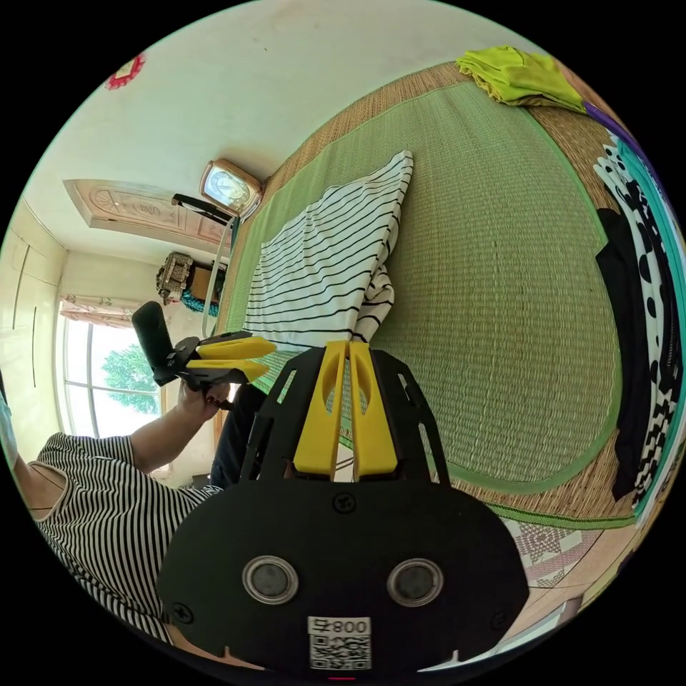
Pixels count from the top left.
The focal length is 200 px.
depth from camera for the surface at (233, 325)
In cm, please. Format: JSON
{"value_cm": 79.1}
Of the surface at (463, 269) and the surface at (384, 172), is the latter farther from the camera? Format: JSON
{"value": true}
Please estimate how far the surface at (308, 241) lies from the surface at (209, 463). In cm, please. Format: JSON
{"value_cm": 427.7}
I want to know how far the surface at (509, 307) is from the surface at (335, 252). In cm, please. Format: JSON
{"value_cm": 26.2}
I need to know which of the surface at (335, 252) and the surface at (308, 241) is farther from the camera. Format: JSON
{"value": "surface at (308, 241)"}
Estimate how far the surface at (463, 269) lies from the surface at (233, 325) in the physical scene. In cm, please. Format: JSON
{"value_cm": 86.5}
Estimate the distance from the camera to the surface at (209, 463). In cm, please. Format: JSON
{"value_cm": 290.5}
